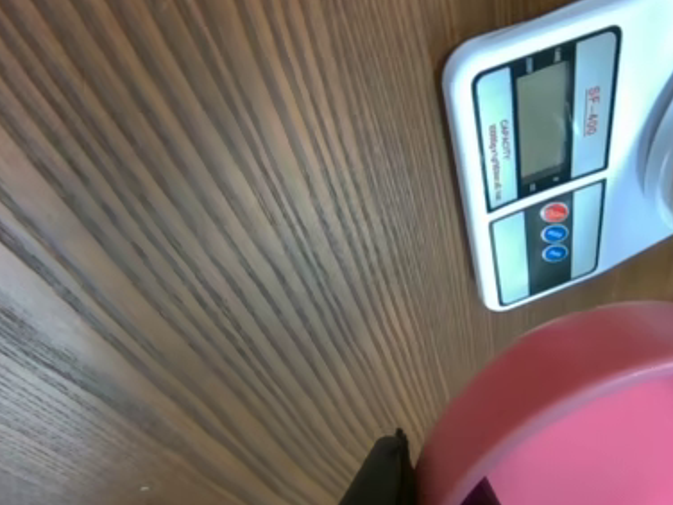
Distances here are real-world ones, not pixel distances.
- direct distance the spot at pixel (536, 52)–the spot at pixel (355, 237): 0.102 metres
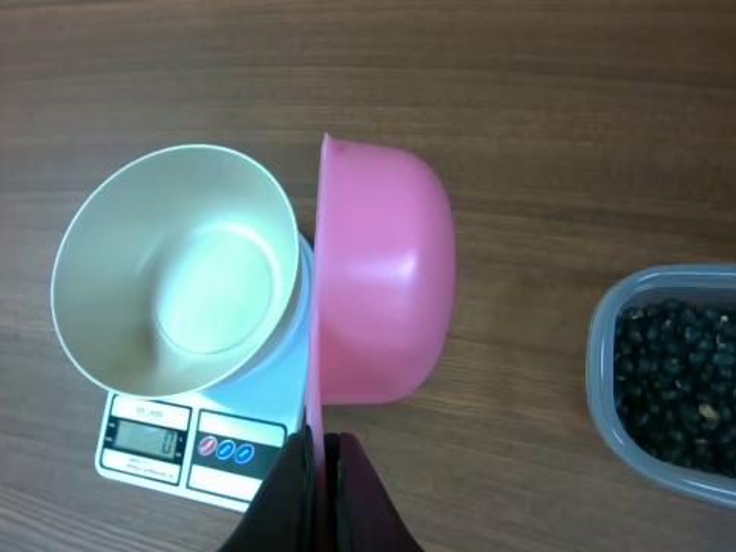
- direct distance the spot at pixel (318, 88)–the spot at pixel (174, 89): 0.149 metres
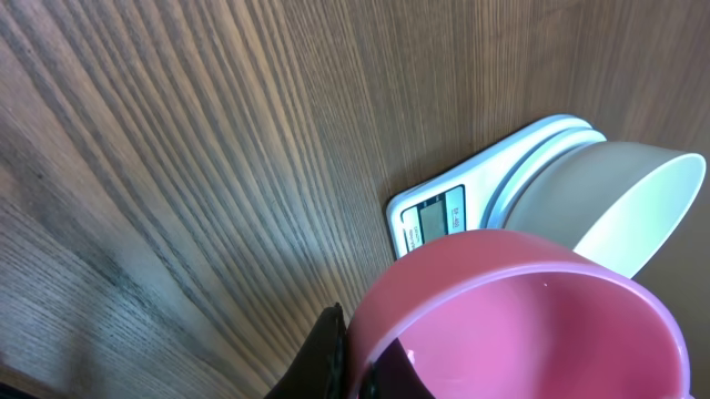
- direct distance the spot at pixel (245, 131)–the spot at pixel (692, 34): 0.440 metres
